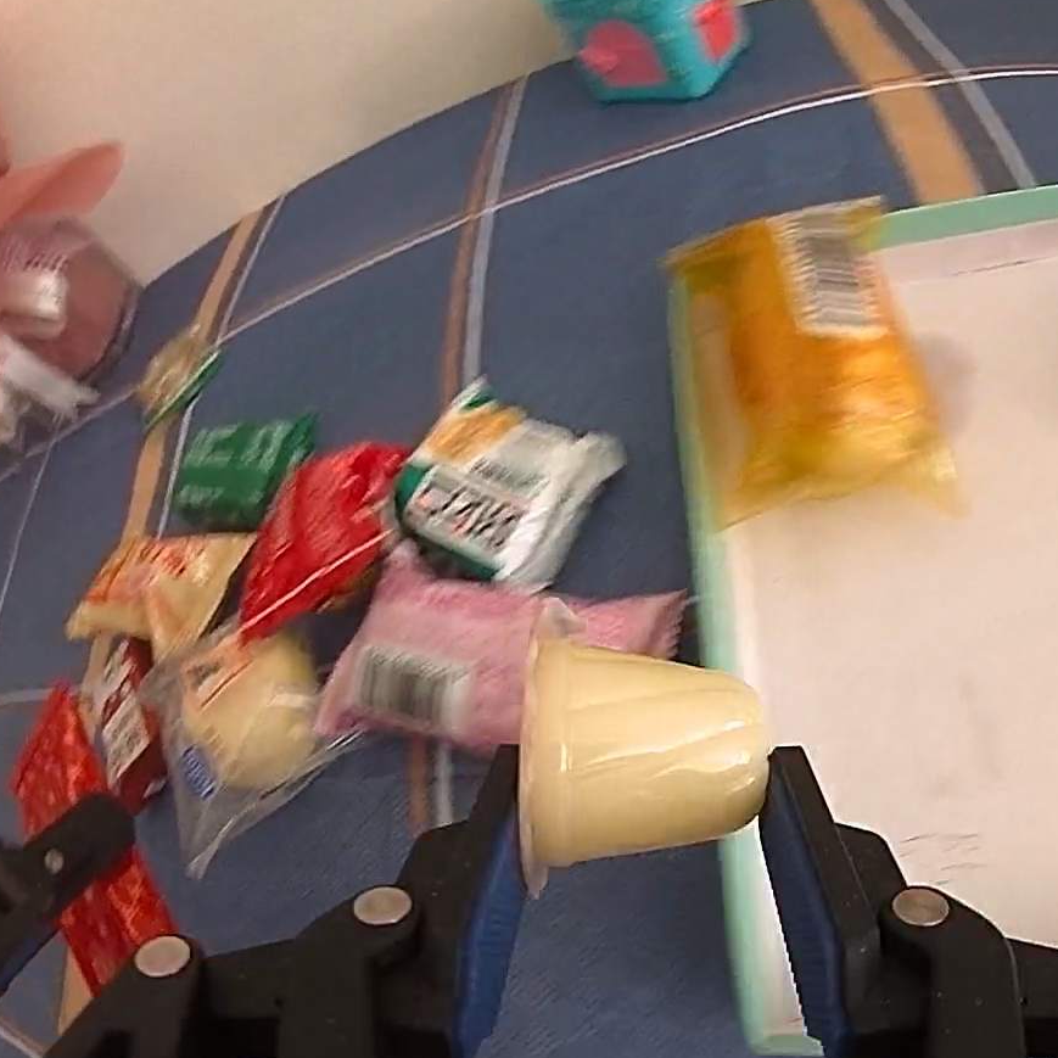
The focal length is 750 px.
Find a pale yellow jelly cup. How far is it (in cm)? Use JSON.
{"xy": [647, 760], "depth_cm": 10.7}
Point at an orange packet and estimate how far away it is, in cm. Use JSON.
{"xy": [811, 370], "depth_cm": 18.1}
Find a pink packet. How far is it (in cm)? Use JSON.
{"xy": [434, 675], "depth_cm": 19.7}
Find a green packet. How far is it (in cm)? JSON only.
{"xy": [245, 474], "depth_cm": 29.1}
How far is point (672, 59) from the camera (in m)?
0.309
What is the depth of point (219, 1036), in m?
0.060
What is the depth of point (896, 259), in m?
0.228
